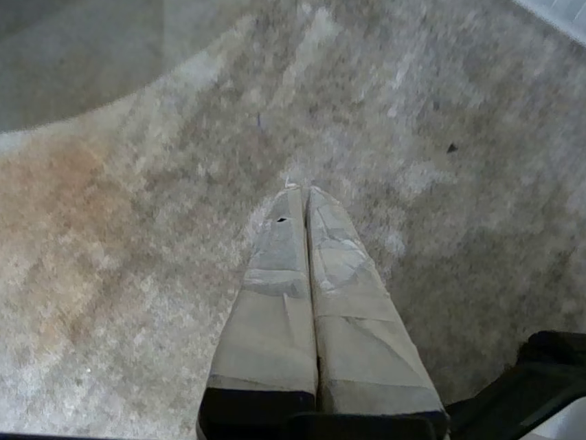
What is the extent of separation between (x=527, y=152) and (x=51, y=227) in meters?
0.627

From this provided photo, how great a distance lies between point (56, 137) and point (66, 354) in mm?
286

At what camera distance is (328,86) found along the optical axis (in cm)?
58.1

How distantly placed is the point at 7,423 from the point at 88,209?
30.3 centimetres

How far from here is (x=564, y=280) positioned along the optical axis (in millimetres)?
588

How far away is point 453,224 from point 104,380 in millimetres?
497

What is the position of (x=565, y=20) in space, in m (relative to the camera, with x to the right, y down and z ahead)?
(0.346, -0.255, 0.591)

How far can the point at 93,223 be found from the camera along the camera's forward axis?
1.848 ft

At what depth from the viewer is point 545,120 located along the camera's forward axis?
1.939 ft

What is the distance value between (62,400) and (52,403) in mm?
14

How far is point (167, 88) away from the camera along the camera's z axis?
1.875 ft

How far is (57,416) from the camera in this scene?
55.7 cm

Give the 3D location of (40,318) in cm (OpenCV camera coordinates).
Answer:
(-33.4, 13.0, 55.8)

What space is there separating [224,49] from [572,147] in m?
0.466

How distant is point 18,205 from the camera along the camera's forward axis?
22.05 inches

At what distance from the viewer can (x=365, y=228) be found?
1.899 feet

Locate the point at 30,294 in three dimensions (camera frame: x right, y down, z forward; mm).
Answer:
(-348, 99, 558)

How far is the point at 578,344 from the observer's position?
1.618ft
